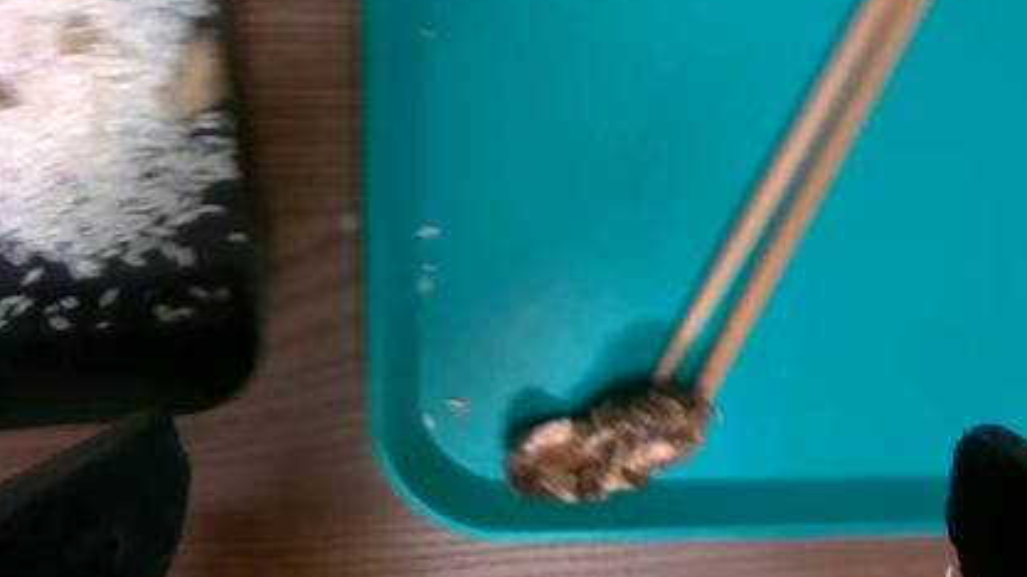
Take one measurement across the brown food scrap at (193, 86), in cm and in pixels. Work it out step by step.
Physical span ≈ 2.0 cm
Endpoints: (189, 45), (196, 113)
Apparent span = √((196 - 189)² + (113 - 45)²) = 68 px
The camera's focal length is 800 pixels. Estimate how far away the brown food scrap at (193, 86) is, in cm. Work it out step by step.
Distance = focal length · physical span / apparent span = 800 · 2.0 / 68 = 23.5 cm
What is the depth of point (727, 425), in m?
0.29
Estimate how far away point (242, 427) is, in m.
0.27
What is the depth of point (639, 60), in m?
0.25
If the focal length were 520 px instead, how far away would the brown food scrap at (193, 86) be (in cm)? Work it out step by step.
Distance = focal length · physical span / apparent span = 520 · 2.0 / 68 = 15.3 cm
